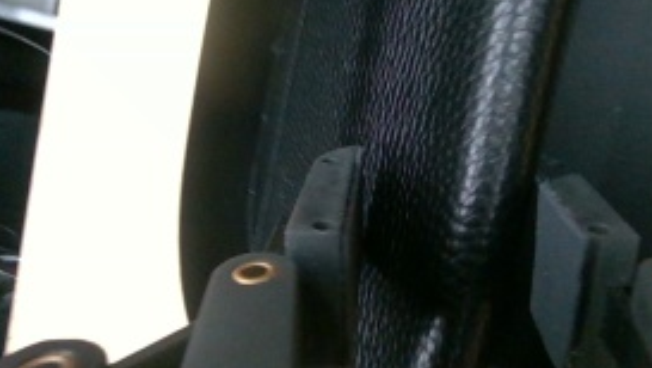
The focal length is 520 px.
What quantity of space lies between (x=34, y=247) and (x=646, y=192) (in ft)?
1.153

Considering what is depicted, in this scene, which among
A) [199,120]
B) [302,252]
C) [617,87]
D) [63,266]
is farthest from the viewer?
[63,266]

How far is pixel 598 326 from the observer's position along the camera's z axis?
6.8cm

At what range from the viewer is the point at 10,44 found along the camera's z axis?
147.8cm

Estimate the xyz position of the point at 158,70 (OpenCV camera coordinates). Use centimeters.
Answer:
(-7.9, -5.5, 25.7)

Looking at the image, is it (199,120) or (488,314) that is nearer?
(488,314)

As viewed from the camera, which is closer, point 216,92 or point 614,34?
point 614,34

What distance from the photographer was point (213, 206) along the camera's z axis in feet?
0.590

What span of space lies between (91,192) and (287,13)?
0.177 metres

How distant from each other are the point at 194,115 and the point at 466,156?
0.358 ft

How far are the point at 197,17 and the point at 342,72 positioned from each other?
13.0 centimetres

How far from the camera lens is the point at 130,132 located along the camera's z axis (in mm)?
272

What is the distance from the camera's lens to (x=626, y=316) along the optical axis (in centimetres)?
6.1

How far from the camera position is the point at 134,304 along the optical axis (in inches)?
10.34

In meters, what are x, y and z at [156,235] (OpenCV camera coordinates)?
(-0.078, 0.024, 0.252)

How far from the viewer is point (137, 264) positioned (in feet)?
0.863

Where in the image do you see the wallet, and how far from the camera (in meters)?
(454, 137), 0.087 meters

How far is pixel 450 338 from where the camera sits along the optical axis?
0.280 feet
